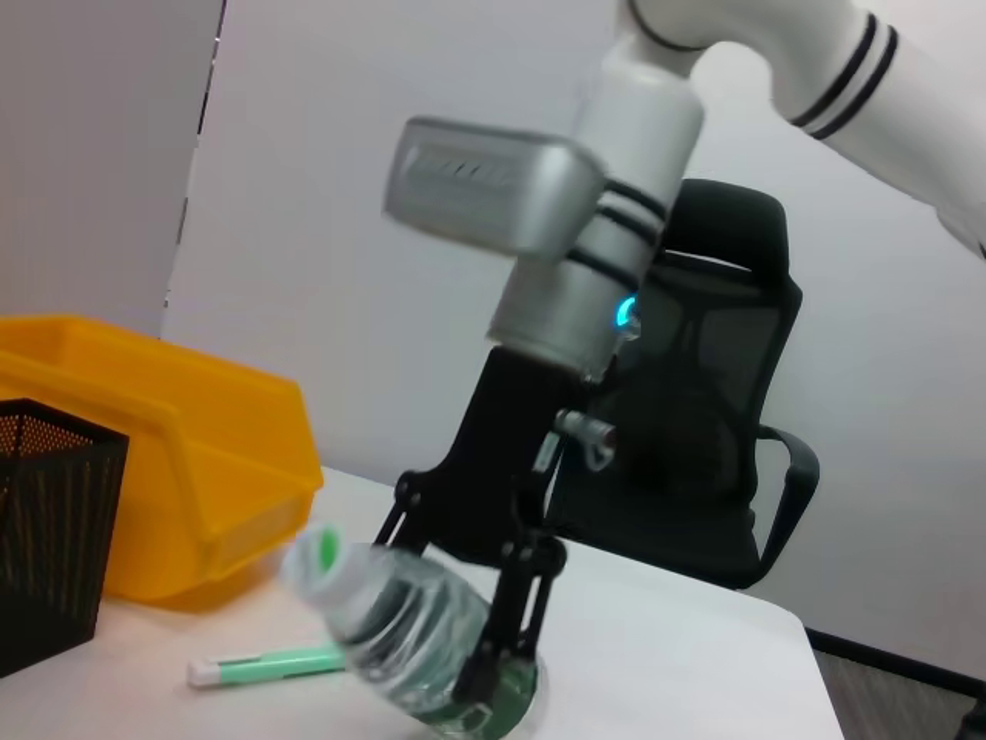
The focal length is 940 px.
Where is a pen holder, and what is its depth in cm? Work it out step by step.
Position in the image: (63, 461)
Endpoints: (63, 413), (63, 649)
Size in pixels = 649 - 413 = 236 px
True size ≈ 11.7 cm
Distance from the camera = focal length × true size / size in pixels = 940 × 11.7 / 236 = 46.6 cm
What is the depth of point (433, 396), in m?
0.885
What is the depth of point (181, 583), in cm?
51.6
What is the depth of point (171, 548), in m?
0.513
